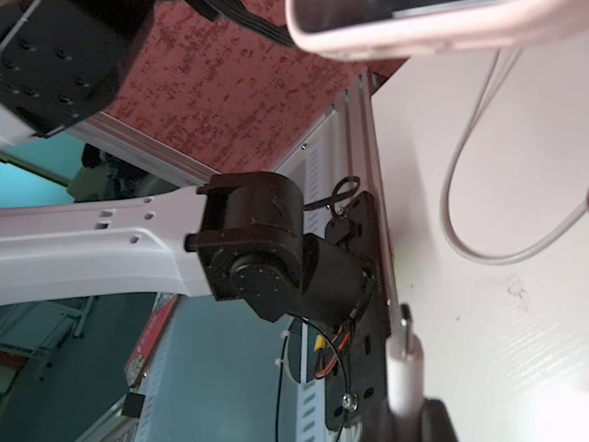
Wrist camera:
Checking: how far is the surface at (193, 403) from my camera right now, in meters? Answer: about 0.63 m
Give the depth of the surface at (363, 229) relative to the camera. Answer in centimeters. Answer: about 44 cm
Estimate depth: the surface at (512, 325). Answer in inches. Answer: about 11 in
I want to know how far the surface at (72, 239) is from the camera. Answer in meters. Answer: about 0.35 m
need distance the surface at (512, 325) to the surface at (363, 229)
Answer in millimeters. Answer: about 190 mm
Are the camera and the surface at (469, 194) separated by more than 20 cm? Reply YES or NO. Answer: YES
